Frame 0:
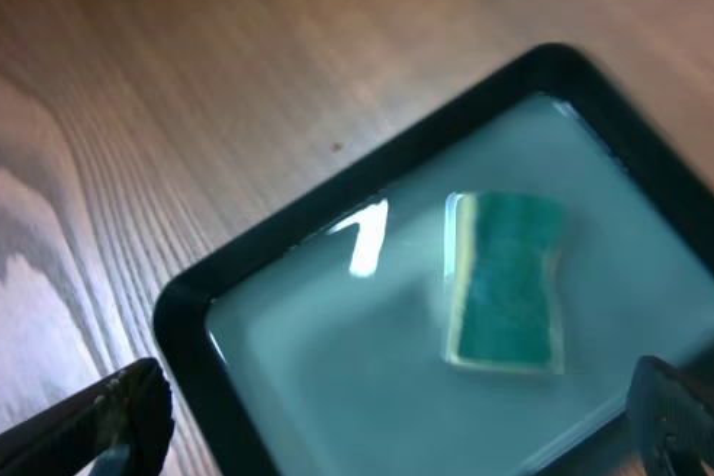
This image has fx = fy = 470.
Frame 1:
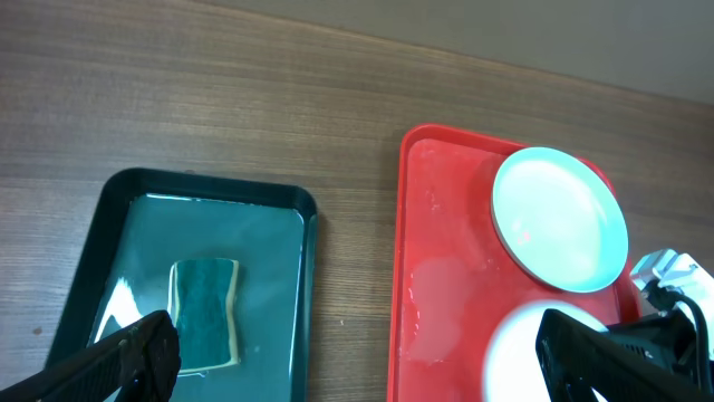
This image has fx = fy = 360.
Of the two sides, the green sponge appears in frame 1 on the left.
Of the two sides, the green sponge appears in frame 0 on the right.
